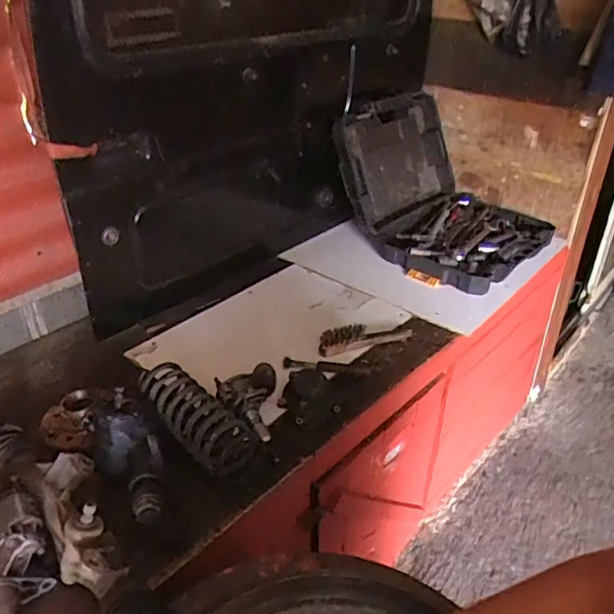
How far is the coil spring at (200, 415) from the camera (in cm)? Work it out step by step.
Endpoints: (145, 370), (251, 476)
Real span ≈ 25.3 cm
Span in pixels = √((251 - 145)² + (476 - 370)²) = 150 px
Focal length ≈ 540 px
Depth = focal length · real span / span in pixels = 540 · 25.3 / 150 = 91.1 cm
